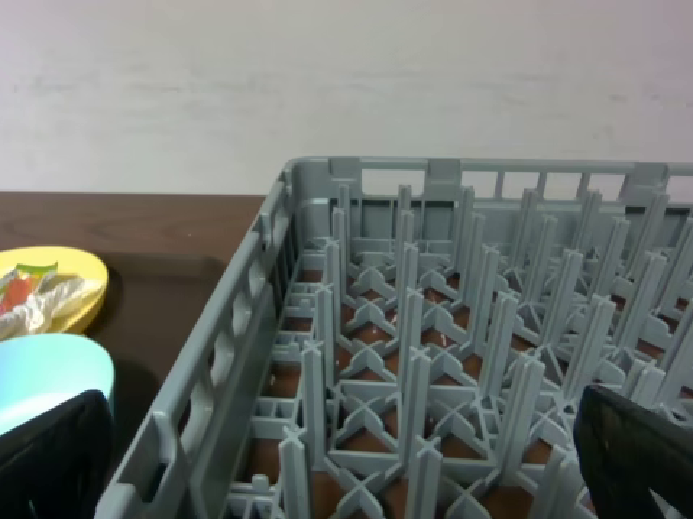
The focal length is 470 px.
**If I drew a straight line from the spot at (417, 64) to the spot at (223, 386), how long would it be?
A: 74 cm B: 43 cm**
B

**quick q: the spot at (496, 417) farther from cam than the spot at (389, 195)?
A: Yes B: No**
B

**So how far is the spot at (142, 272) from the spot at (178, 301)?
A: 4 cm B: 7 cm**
B

